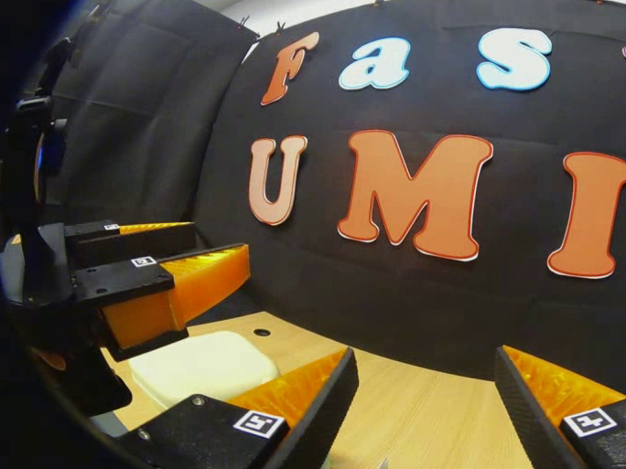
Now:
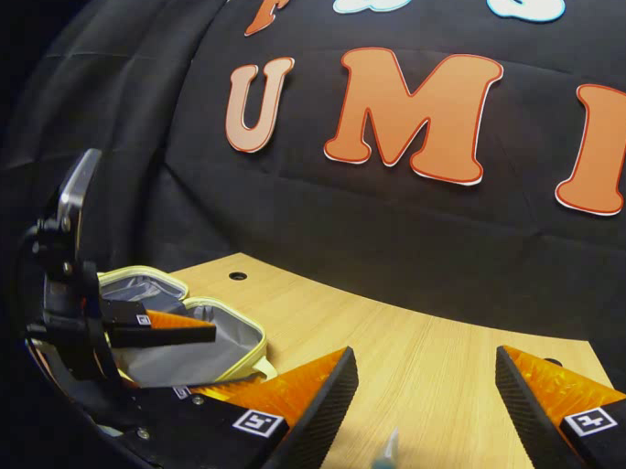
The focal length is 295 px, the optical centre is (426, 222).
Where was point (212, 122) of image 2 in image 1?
[236, 192]
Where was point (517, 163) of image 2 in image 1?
[510, 237]
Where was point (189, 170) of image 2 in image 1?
[217, 236]
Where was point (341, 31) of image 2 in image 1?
[347, 109]
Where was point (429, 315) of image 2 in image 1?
[438, 374]
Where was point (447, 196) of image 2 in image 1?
[448, 270]
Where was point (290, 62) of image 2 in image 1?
[303, 141]
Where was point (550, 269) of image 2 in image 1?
[547, 331]
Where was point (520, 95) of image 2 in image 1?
[510, 170]
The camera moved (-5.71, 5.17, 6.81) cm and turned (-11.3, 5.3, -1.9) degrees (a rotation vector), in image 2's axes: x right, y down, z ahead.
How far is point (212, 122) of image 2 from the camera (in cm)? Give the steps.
Same point in image 1: (236, 192)
Lens distortion: too large to triangulate
Depth ≈ 71.3 cm
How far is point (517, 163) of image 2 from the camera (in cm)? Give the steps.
Same point in image 1: (510, 237)
Lens distortion: too large to triangulate
Depth ≈ 54.7 cm
